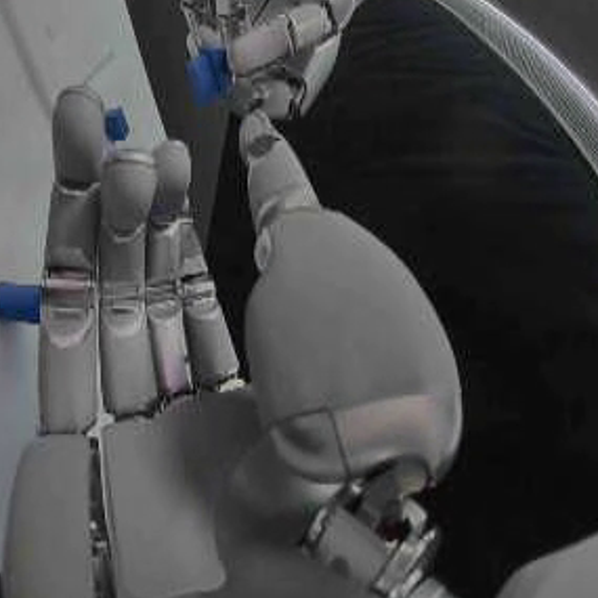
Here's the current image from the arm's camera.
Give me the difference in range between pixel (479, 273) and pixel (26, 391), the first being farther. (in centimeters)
roughly 76.0 cm
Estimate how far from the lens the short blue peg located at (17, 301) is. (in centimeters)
roughly 9.5 cm
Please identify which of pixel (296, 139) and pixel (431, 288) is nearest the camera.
pixel (431, 288)
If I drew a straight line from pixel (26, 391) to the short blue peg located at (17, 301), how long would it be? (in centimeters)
roughly 5.7 cm
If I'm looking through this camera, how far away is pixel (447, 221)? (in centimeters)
roughly 96.6 cm
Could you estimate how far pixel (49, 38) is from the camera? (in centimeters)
roughly 10.5 cm
